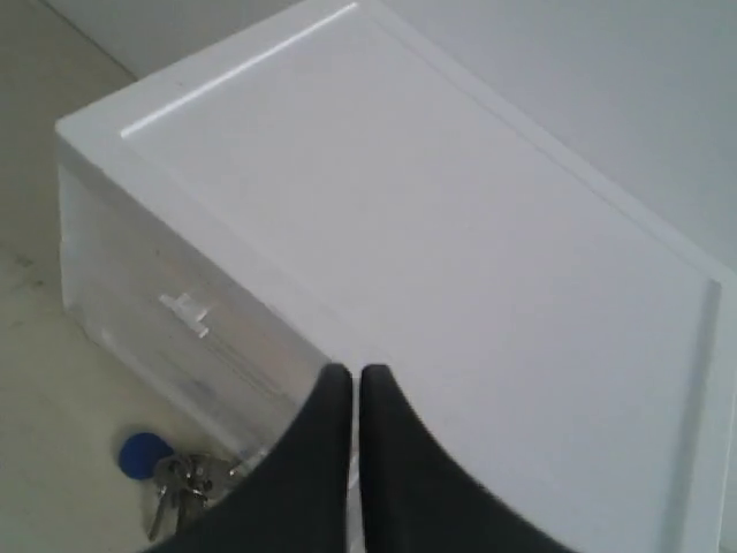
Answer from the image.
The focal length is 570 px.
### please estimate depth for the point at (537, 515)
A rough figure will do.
About 24 centimeters

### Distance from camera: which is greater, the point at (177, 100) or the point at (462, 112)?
The point at (462, 112)

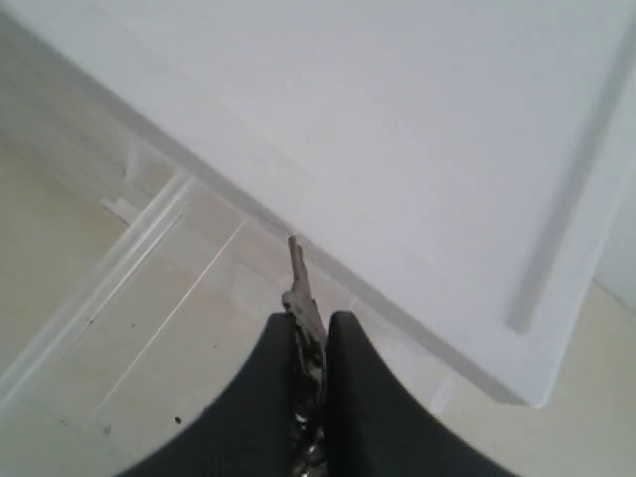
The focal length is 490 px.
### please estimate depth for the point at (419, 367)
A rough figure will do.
About 44 centimeters

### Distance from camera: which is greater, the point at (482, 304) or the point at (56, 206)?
The point at (56, 206)

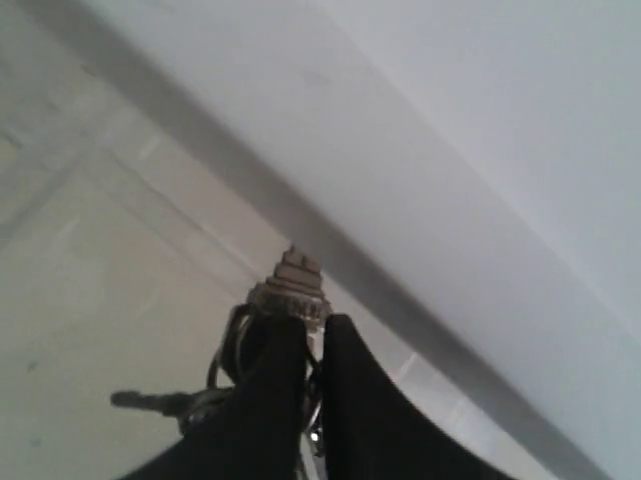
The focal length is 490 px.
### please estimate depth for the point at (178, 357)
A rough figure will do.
About 28 centimeters

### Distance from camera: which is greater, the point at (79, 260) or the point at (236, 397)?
The point at (79, 260)

